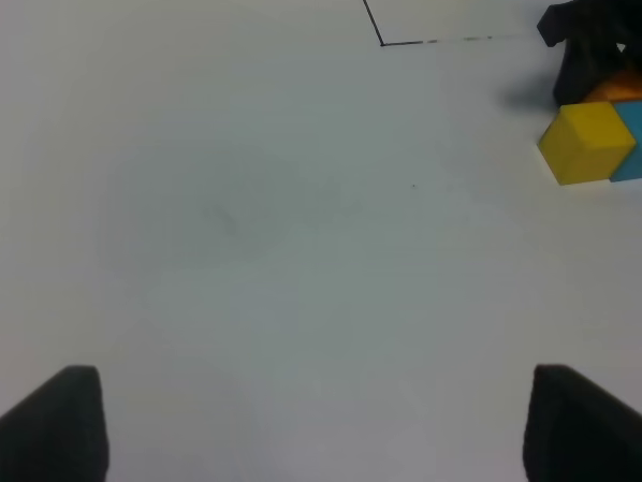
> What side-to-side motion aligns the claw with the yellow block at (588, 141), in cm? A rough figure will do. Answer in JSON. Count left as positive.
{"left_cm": -19}
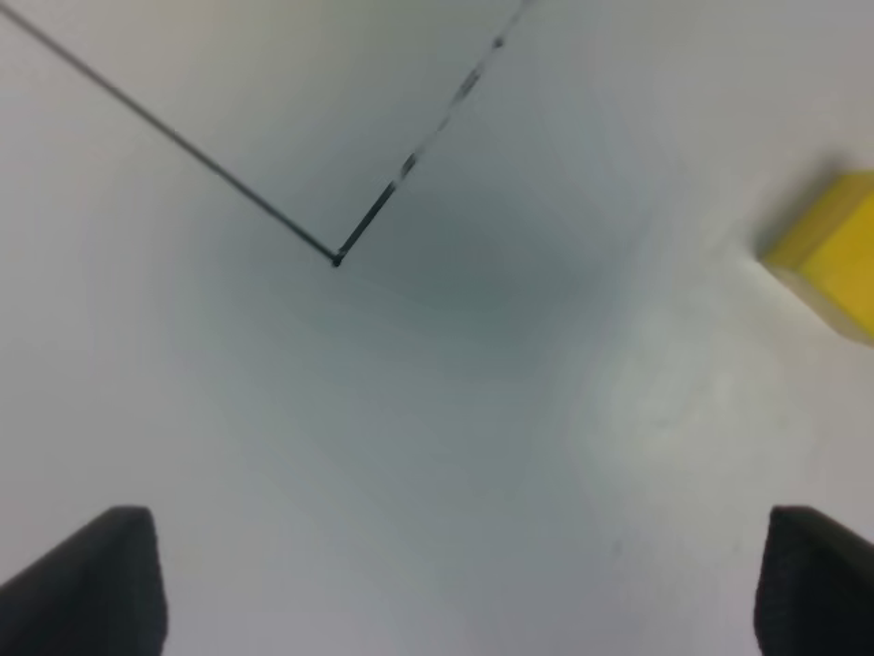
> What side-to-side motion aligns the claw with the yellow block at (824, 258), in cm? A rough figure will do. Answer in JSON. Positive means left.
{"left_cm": -11}
